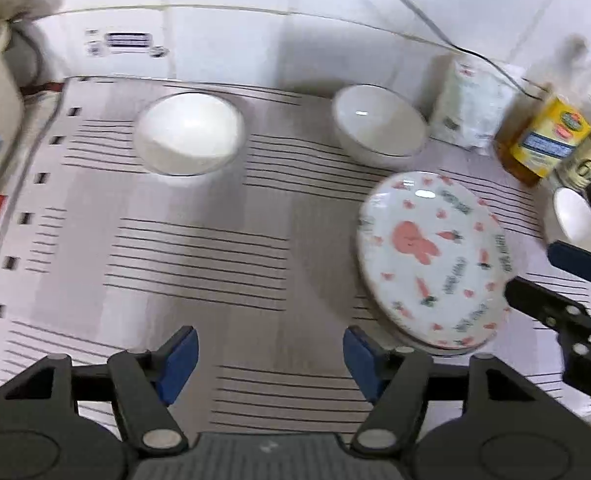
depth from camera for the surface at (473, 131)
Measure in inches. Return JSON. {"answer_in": 17.9}
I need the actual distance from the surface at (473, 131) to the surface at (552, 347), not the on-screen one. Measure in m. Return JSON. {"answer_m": 0.314}
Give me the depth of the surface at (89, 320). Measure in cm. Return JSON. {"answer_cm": 31.2}
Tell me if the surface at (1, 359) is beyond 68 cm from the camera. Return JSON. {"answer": false}
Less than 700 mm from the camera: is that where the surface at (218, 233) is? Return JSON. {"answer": true}
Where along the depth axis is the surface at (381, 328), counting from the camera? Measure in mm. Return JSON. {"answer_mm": 361}
